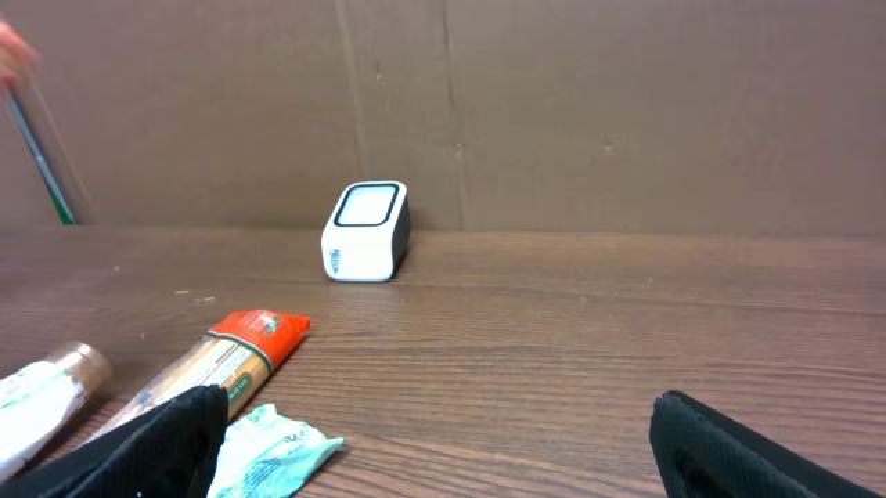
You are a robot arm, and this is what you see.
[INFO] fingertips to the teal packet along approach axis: 13.8cm
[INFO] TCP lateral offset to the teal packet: 10.8cm left
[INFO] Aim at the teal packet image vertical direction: Down
